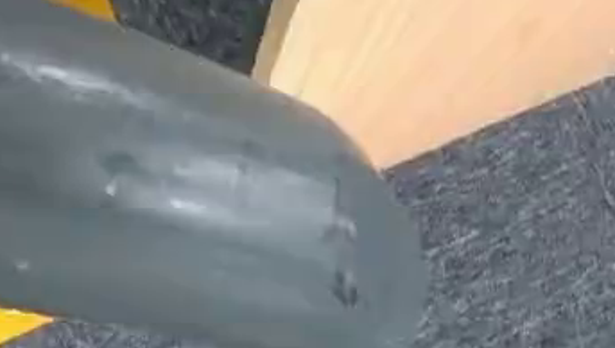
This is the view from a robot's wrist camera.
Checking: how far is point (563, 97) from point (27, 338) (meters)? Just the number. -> 0.534
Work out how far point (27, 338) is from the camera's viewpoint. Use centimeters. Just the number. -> 62.2
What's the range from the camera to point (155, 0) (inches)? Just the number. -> 28.5
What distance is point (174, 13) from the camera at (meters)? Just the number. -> 0.724
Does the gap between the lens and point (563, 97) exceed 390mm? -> Yes.
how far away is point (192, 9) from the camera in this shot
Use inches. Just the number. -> 28.6
